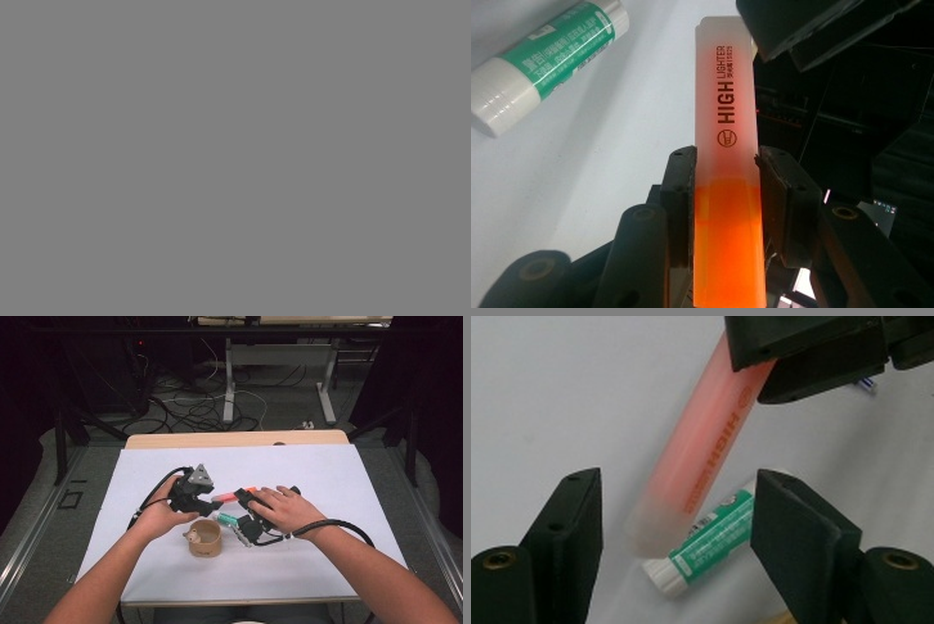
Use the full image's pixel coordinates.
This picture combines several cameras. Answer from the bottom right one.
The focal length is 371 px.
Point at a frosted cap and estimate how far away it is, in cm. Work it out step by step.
Location: (669, 509)
Opposite edges: (627, 518), (680, 543)
Span in the image = sqrt((680 - 627)**2 + (543 - 518)**2) = 59 px
Actual span ~ 2.0 cm
Distance = focal length * actual span / span in the image = 371 * 2.0 / 59 = 12.6 cm
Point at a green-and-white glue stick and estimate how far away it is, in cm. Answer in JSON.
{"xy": [706, 538], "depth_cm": 19.5}
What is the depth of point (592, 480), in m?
0.10
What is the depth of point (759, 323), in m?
0.10
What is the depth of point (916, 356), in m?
0.12
